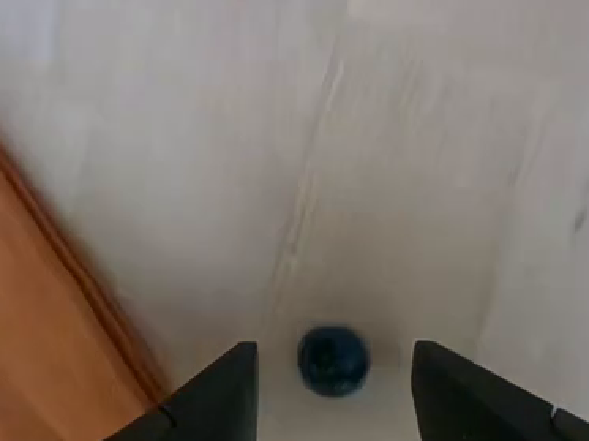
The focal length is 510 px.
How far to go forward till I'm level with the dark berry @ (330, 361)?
Approximately 0.9cm.
